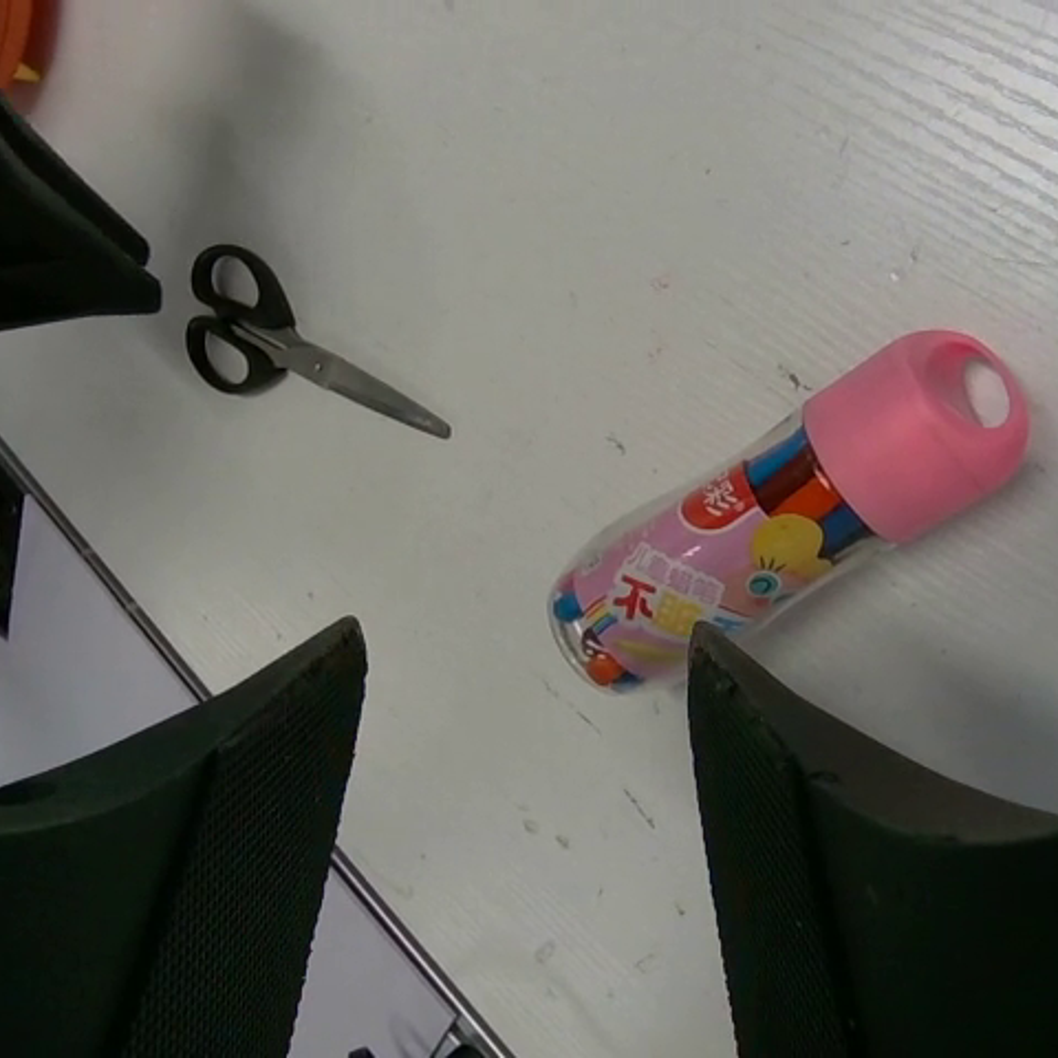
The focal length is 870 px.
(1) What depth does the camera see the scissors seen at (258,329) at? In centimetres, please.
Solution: 37.2 centimetres
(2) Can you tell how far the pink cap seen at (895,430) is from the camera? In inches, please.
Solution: 7.6 inches
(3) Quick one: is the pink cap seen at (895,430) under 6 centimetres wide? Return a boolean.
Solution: true
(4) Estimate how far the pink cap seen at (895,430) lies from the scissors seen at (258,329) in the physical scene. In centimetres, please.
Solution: 28.1 centimetres
